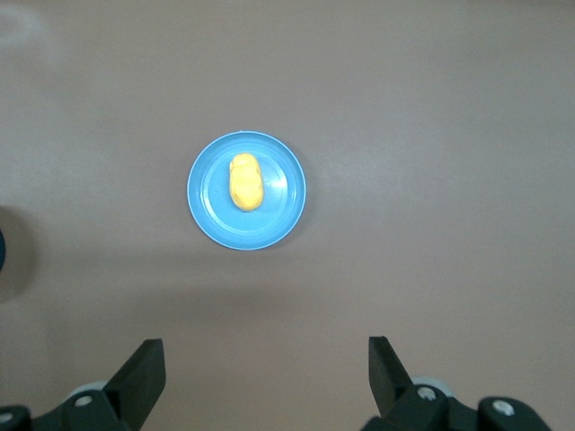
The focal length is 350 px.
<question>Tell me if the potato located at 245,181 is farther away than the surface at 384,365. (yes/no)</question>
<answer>yes</answer>
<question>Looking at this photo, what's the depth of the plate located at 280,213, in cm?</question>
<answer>~58.9 cm</answer>
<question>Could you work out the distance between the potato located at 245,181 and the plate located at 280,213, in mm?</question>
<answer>~83 mm</answer>
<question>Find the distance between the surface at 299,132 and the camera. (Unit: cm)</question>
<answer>~59.5 cm</answer>
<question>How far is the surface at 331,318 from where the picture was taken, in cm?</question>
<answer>~60.7 cm</answer>
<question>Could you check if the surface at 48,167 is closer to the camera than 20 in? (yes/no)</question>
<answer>no</answer>
